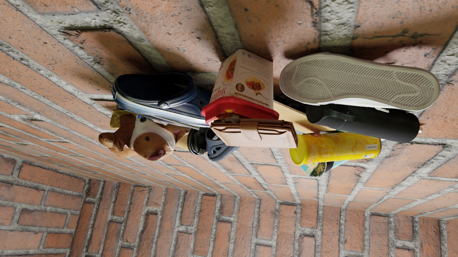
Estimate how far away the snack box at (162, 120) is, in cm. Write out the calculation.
Edge pixels: (116, 106), (199, 129)
Physical size parallel to the image plane ≈ 21.1 cm
Size in the image = √((199 - 116)² + (129 - 106)²) = 86 px
Focal length ≈ 330 px
Depth = focal length × physical size / size in the image = 330 × 21.1 / 86 = 81.0 cm
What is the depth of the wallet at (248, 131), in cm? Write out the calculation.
Edge pixels: (211, 129), (296, 134)
Physical size parallel to the image plane ≈ 14.4 cm
Size in the image = √((296 - 211)² + (134 - 129)²) = 85 px
Depth = focal length × physical size / size in the image = 330 × 14.4 / 85 = 55.9 cm
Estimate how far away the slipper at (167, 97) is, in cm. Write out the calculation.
Edge pixels: (113, 83), (208, 103)
Physical size parallel to the image plane ≈ 20.2 cm
Size in the image = √((208 - 113)² + (103 - 83)²) = 97 px
Depth = focal length × physical size / size in the image = 330 × 20.2 / 97 = 68.7 cm
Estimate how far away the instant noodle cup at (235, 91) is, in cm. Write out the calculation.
Edge pixels: (201, 114), (278, 114)
Physical size parallel to the image plane ≈ 13.9 cm
Size in the image = 278 - 201 = 77 px
Depth = focal length × physical size / size in the image = 330 × 13.9 / 77 = 59.6 cm
